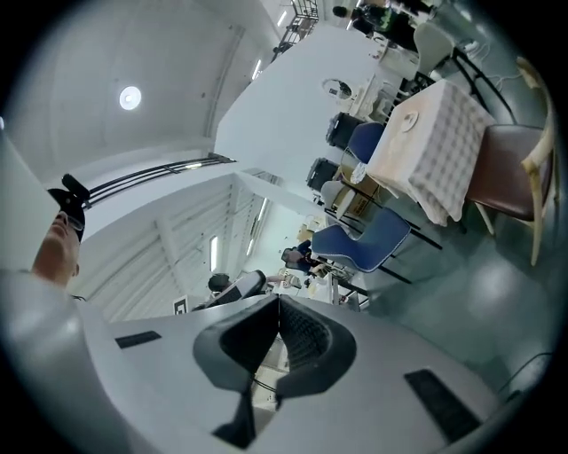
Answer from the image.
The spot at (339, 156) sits 239 cm from the camera.
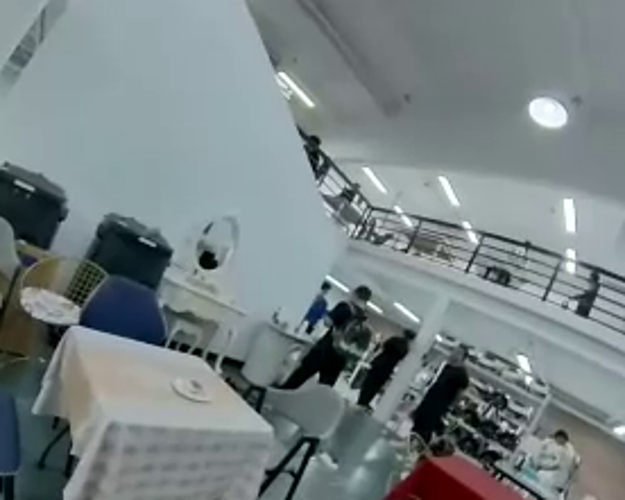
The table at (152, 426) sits 73 cm from the camera.
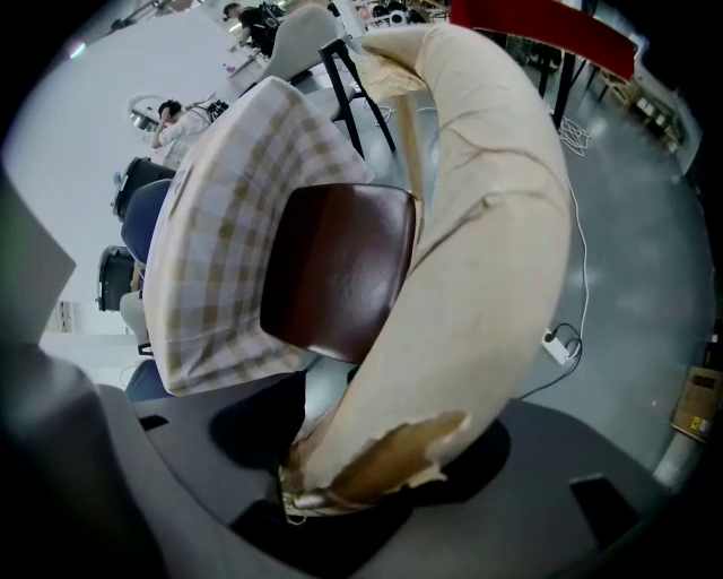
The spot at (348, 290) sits 31 cm from the camera.
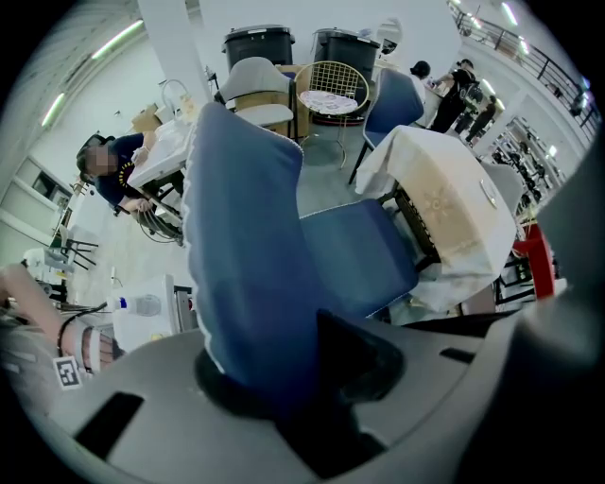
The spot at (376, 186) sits 66 cm from the camera.
